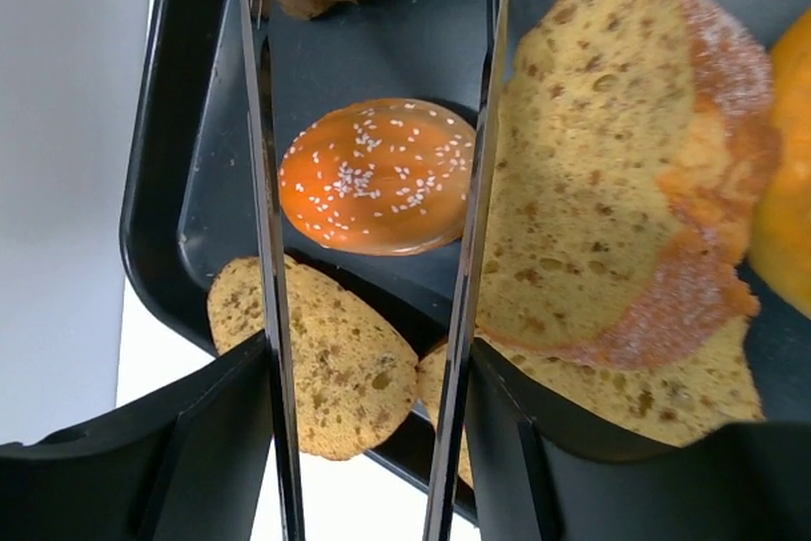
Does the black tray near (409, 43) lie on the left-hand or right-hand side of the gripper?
right
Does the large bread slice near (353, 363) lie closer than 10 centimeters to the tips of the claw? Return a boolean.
true
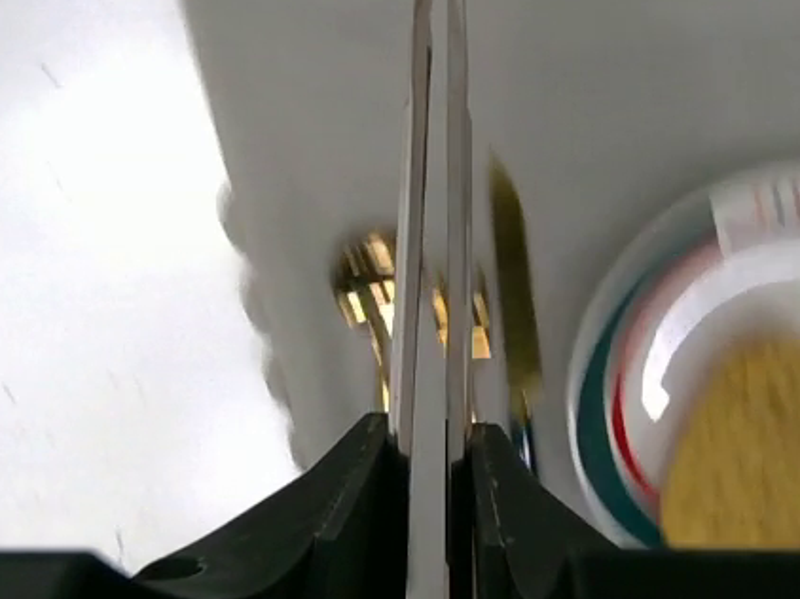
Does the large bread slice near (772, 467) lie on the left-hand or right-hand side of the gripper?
right
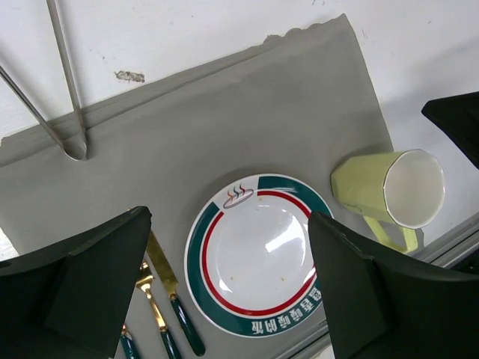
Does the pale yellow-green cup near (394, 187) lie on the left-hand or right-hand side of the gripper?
right
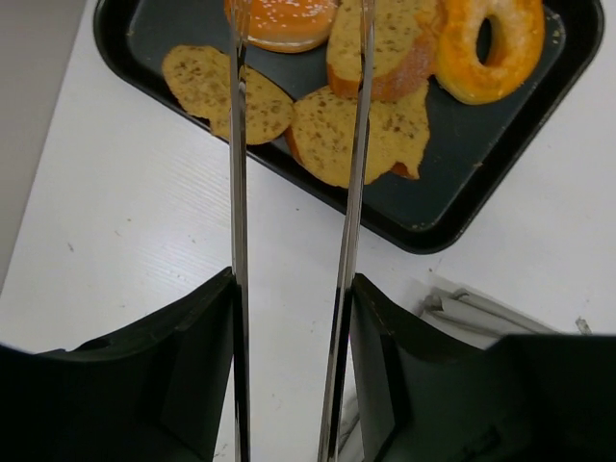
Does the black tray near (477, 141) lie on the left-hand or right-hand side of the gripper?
right
